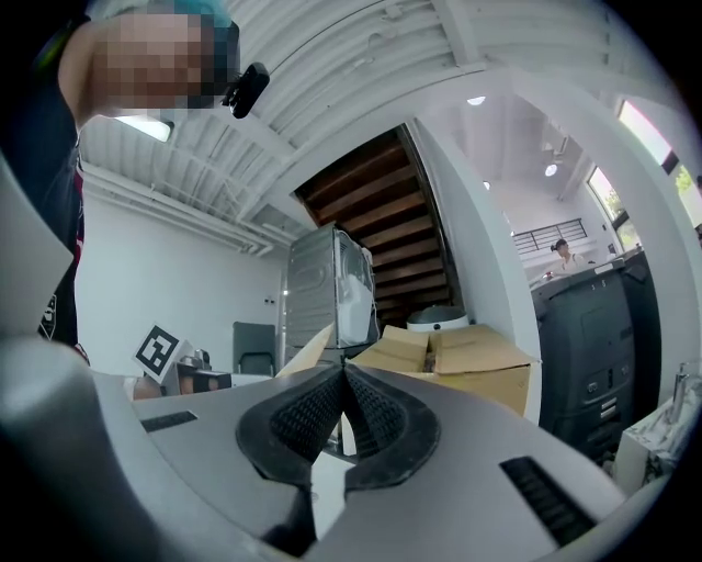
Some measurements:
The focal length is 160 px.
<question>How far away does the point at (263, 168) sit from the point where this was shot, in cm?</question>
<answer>It's 142 cm away.</answer>
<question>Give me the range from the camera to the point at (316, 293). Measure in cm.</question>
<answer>Somewhere near 103 cm.</answer>
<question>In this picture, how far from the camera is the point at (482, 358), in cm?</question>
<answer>It's about 36 cm away.</answer>
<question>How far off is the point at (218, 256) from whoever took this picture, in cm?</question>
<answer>Roughly 194 cm from the viewpoint.</answer>
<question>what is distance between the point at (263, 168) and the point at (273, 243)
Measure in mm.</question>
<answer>approx 1077 mm</answer>
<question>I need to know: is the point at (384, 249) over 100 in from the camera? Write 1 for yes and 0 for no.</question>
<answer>0</answer>
